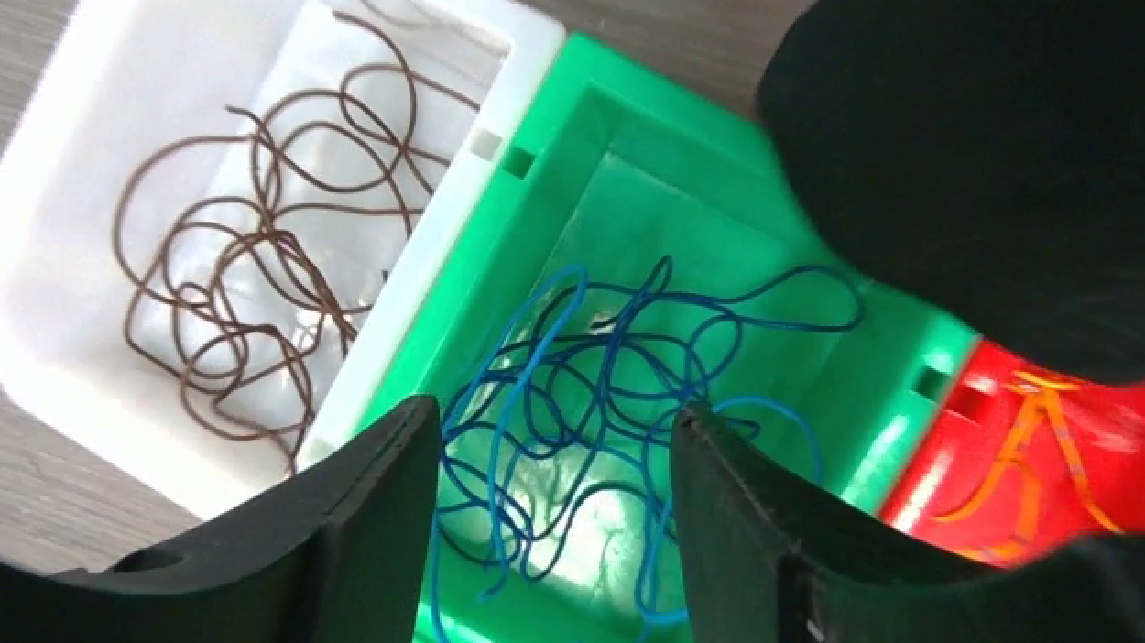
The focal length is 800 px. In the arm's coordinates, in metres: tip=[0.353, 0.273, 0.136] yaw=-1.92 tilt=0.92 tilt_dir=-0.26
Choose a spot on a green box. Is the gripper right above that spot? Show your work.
Green box: at (636, 178)
Going straight down, the gripper lands at: (594, 391)
Offset right in the image ≈ 0.014 m
Offset up in the image ≈ 0.071 m
Image right, in the arm's axes = (cos(yaw), sin(yaw)) = (cos(-1.92), sin(-1.92)) = (-0.342, -0.940)
Image up, in the arm's axes = (-sin(yaw), cos(yaw)) = (0.940, -0.342)
Move = offset right × image right + offset up × image up = 0.014 × (-0.342, -0.940) + 0.071 × (0.940, -0.342) = (0.062, -0.037) m
Target = tip + move = (0.353, 0.273) + (0.062, -0.037) = (0.415, 0.236) m
Distance to move = √(0.062² + (-0.037)²) = 0.072 m
Lined up (within 0.02 m)? 0.072 ≥ 0.02, so no
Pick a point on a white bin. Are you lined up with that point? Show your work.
White bin: at (206, 28)
Going straight down, the gripper lands at: (594, 391)
Offset right in the image ≈ -0.114 m
Offset up in the image ≈ 0.113 m
Image right, in the arm's axes = (cos(yaw), sin(yaw)) = (cos(-1.92), sin(-1.92)) = (-0.342, -0.940)
Image up, in the arm's axes = (-sin(yaw), cos(yaw)) = (0.940, -0.342)
Move = offset right × image right + offset up × image up = -0.114 × (-0.342, -0.940) + 0.113 × (0.940, -0.342) = (0.145, 0.069) m
Target = tip + move = (0.353, 0.273) + (0.145, 0.069) = (0.498, 0.342) m
Distance to move = √(0.145² + 0.069²) = 0.161 m
Lined up (within 0.02 m)? 0.161 ≥ 0.02, so no
